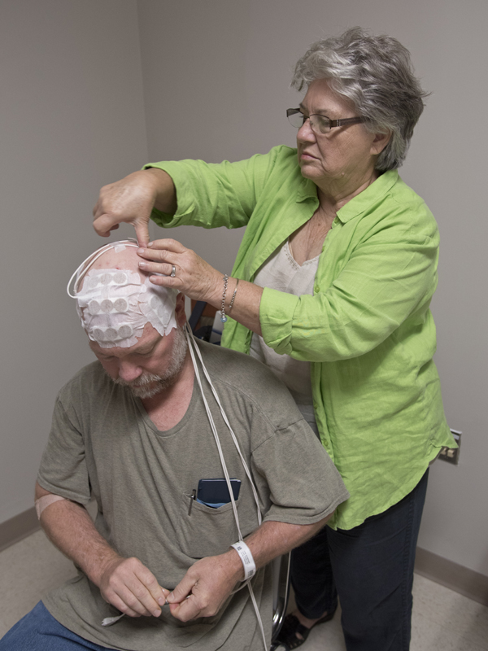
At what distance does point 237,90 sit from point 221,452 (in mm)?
1599

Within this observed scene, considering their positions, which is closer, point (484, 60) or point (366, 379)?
point (366, 379)

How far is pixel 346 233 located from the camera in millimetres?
1229

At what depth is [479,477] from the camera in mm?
2045

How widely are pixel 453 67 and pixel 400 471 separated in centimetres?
124

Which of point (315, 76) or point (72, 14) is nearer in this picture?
point (315, 76)

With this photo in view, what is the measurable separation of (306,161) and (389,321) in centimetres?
43

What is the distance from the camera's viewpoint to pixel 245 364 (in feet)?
4.21

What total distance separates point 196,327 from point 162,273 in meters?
1.02

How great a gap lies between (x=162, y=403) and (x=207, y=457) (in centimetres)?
16

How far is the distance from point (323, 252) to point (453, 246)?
2.63ft

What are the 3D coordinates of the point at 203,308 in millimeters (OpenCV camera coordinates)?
(-152, -66, 2043)

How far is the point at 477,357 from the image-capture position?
6.27 feet

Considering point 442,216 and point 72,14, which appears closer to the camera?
point 442,216

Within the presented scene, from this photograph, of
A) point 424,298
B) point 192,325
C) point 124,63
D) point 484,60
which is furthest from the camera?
point 124,63

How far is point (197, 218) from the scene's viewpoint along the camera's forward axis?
1455 mm

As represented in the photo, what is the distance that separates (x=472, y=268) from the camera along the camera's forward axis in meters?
1.83

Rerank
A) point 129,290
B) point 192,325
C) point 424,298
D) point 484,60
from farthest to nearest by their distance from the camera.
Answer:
point 192,325, point 484,60, point 424,298, point 129,290

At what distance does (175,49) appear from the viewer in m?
2.39

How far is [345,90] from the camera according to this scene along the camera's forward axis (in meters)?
1.15

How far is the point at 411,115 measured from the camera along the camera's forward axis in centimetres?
125

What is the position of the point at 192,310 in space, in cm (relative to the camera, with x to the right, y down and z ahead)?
(-20, -6, 213)

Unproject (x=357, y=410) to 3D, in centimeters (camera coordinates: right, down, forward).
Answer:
(27, 20, 130)
